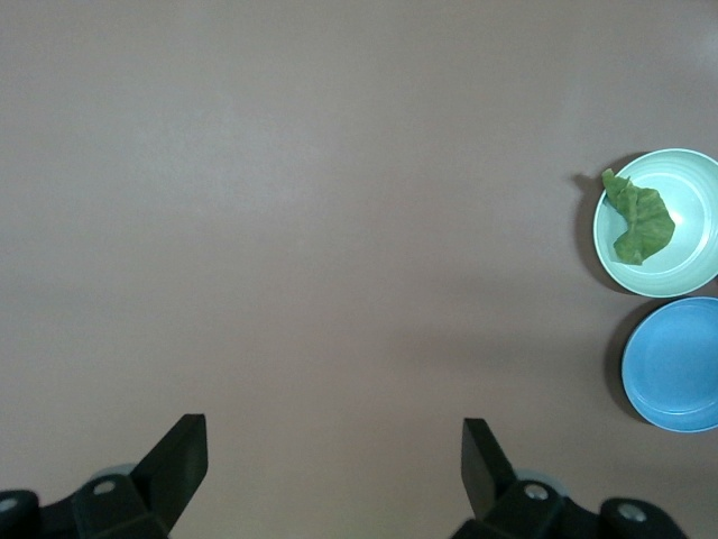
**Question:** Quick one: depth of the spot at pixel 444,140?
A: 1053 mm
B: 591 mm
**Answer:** B

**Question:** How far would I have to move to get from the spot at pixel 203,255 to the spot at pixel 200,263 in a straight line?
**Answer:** 12 mm

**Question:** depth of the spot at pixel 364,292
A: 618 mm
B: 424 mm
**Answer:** A

